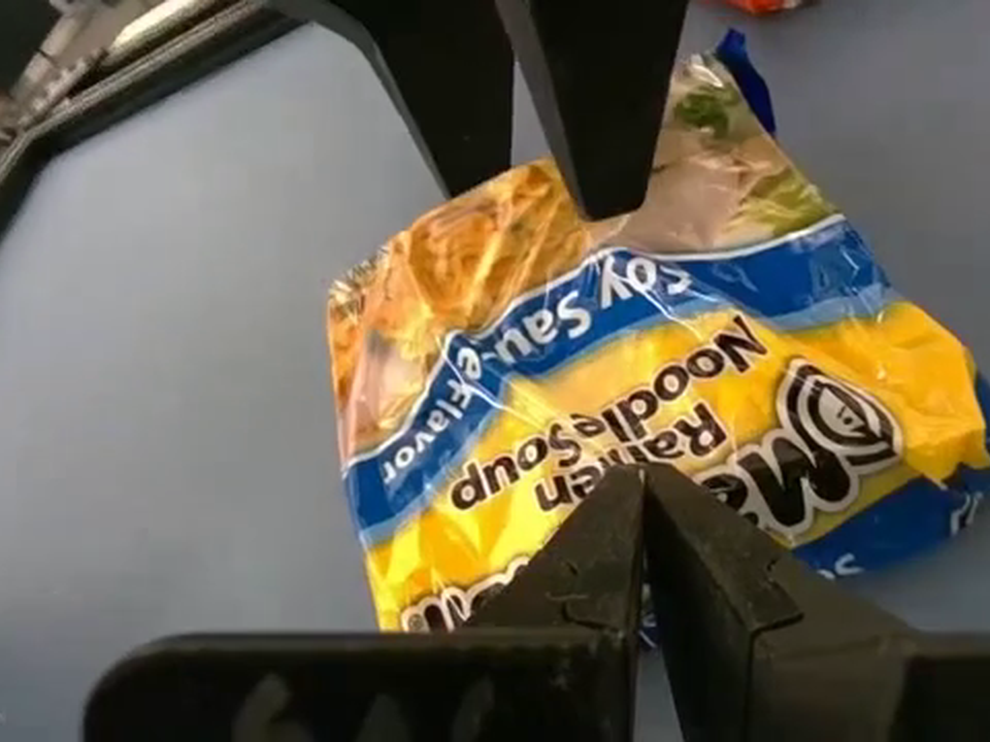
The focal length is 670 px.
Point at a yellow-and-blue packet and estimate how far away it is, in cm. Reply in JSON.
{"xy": [694, 336], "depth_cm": 10.7}
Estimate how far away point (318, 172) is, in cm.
25.7
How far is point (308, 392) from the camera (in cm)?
19.6
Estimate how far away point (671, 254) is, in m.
0.12
